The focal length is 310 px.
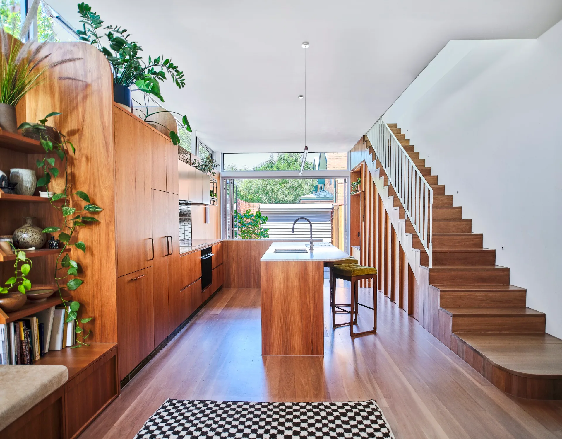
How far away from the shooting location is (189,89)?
151 inches

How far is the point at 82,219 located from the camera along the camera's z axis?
210 centimetres

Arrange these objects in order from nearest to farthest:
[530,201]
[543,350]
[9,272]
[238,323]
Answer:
[9,272]
[543,350]
[530,201]
[238,323]

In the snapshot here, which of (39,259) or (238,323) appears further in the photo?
(238,323)

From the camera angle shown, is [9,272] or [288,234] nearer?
[9,272]

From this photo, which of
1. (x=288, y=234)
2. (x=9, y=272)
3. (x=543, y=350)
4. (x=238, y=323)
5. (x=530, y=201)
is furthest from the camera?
(x=288, y=234)

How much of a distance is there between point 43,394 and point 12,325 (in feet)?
1.79

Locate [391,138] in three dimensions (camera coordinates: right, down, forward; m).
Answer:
(1.69, -1.23, 4.76)

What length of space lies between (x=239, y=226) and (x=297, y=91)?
12.9 ft

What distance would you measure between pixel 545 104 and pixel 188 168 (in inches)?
158

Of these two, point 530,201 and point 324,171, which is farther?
point 324,171

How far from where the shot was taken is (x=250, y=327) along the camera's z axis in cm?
366

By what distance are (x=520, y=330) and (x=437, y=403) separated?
148 cm

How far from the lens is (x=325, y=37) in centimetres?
279

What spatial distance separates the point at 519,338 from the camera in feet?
9.14

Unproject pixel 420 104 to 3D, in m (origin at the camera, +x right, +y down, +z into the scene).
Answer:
(2.29, -1.89, 5.11)

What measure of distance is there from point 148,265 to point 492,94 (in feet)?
13.5

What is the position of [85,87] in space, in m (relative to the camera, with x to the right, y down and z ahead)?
(-1.35, -0.91, 2.16)

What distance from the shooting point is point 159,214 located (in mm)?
2965

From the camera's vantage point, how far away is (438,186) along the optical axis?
4781 mm

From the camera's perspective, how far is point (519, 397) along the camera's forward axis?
2170 mm

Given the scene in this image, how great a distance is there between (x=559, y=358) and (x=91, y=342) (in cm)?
347

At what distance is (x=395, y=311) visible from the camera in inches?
169
